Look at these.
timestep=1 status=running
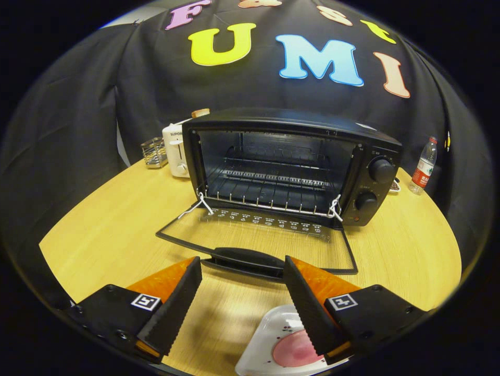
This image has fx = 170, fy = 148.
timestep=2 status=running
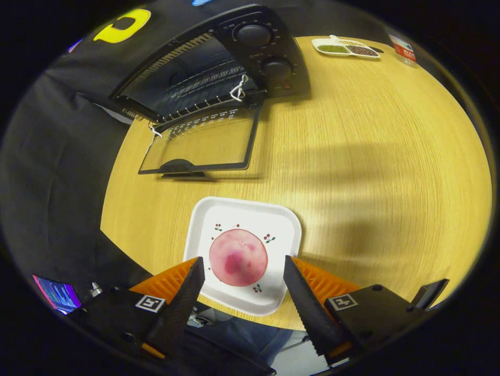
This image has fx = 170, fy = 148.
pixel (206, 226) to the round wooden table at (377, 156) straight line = 25.5 centimetres
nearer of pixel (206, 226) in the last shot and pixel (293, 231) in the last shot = Pixel (293, 231) in the last shot
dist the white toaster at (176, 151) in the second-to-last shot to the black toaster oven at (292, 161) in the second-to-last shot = 29.2 centimetres
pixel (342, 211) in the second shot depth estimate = 17.2 centimetres
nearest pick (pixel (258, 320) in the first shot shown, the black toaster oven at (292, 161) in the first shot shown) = Pixel (258, 320) in the first shot shown
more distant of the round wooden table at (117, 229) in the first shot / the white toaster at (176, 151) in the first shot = The white toaster
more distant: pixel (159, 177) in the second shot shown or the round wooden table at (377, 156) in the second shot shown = Pixel (159, 177) in the second shot shown
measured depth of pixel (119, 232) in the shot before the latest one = 27.2 centimetres
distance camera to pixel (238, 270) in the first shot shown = 17.7 centimetres
